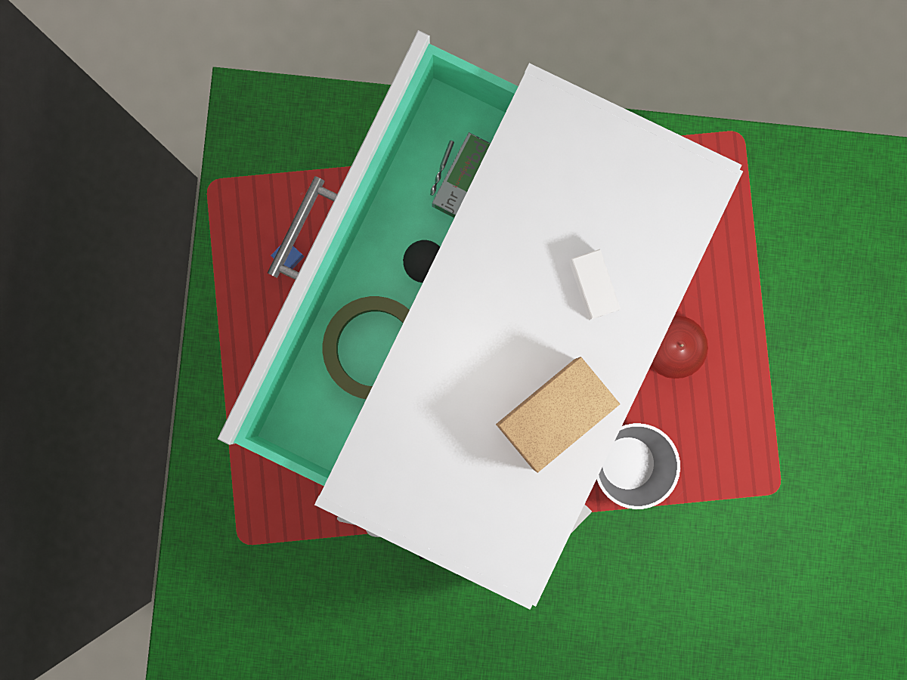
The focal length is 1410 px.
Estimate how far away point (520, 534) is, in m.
1.283
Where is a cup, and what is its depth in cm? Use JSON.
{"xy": [639, 467], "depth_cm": 155.6}
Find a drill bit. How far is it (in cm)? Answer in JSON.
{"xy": [442, 166], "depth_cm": 142.5}
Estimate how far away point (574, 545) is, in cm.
155.6
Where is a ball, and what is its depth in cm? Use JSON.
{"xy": [419, 259], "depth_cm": 138.1}
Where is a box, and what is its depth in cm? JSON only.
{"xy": [558, 414], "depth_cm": 122.8}
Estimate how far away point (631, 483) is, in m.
1.555
